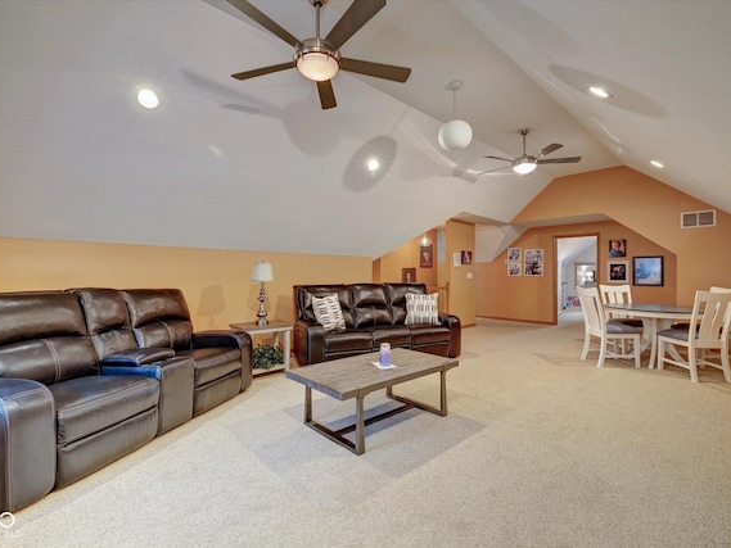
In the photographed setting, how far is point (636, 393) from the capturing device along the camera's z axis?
3.36 meters

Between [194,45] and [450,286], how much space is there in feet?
18.6

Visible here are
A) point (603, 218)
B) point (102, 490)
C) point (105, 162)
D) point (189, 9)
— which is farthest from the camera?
point (603, 218)

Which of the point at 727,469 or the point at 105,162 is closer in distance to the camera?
the point at 727,469

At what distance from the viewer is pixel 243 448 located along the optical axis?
2.38m

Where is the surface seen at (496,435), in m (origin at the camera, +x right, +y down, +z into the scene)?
(0.94, 1.16, 2.51)

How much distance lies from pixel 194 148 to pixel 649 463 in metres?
4.19

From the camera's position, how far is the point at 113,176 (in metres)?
3.11

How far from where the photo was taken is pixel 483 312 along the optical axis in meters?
8.85

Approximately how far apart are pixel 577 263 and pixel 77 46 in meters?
12.6

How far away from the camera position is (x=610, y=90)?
251 centimetres

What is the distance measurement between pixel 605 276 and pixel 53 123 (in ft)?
28.1

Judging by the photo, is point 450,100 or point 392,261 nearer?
point 450,100

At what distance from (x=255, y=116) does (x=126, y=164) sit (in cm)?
118

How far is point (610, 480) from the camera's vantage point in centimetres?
196

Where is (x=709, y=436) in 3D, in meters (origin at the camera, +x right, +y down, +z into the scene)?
(2.43, 1.15, 2.45)

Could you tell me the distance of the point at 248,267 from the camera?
4.67m

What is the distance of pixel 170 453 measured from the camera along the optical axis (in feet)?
7.65

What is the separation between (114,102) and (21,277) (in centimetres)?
179

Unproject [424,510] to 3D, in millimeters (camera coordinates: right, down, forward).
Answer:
(294, 1169, 1744)

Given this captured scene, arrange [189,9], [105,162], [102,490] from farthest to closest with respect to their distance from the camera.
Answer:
[105,162] > [189,9] > [102,490]

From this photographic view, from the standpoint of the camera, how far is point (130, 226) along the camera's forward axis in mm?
3581

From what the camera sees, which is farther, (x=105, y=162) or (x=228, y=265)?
(x=228, y=265)
